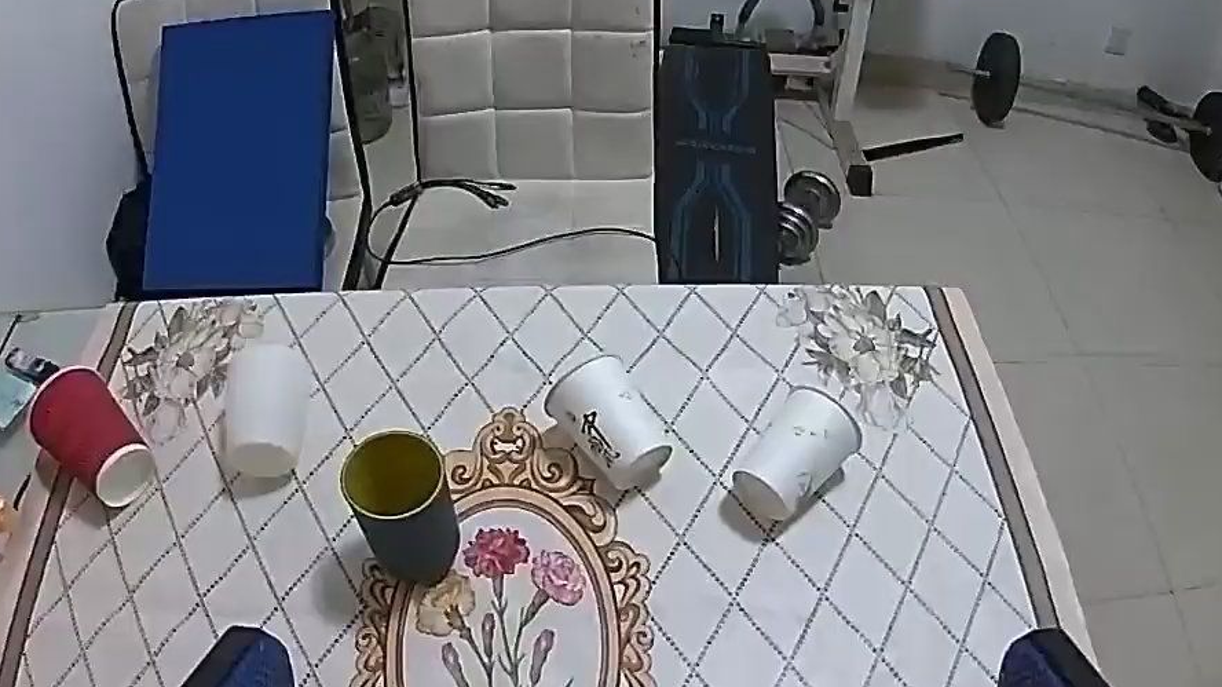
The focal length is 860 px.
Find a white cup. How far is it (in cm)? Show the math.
Position in the image: (617, 434)
Endpoints: (575, 370), (647, 481)
Apparent span = √((647 - 575)² + (481 - 370)²) = 132 px
True span ≈ 11.4 cm
Distance = focal length × true span / apparent span = 860 × 11.4 / 132 = 74.3 cm
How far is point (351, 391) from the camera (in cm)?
81.2
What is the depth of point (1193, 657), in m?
1.62
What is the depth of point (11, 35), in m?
0.96
